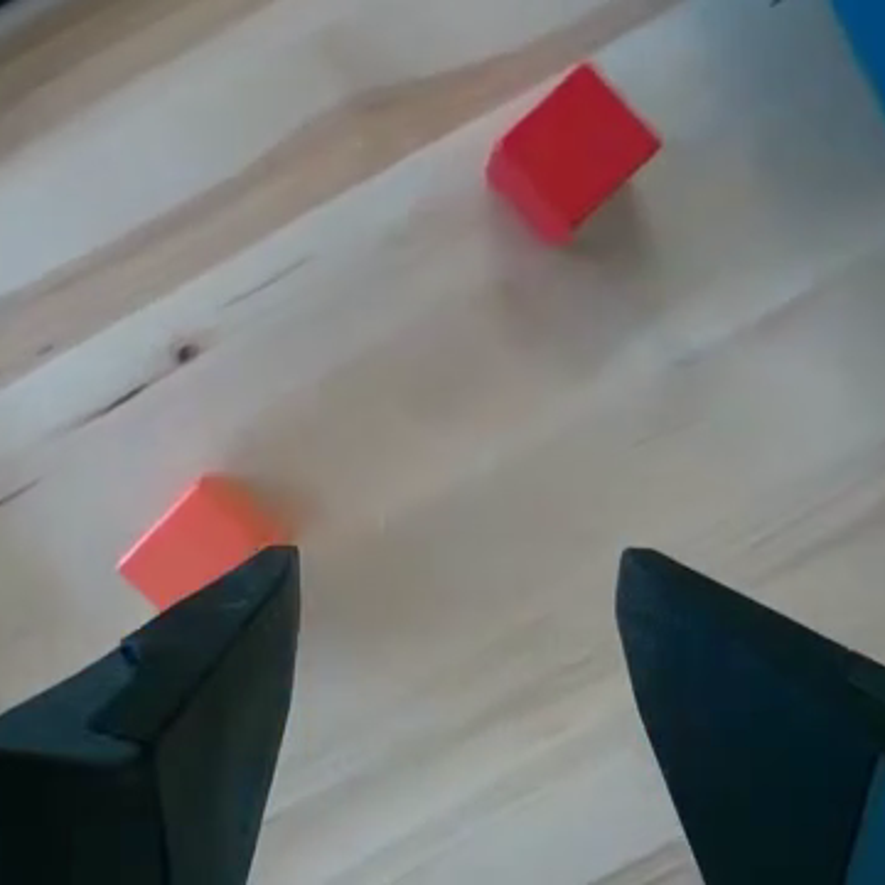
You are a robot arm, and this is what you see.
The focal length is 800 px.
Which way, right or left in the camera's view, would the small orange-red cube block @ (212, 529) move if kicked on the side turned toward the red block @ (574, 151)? Left
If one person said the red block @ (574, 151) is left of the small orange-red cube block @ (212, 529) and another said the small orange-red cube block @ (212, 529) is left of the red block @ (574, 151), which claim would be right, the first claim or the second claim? The second claim
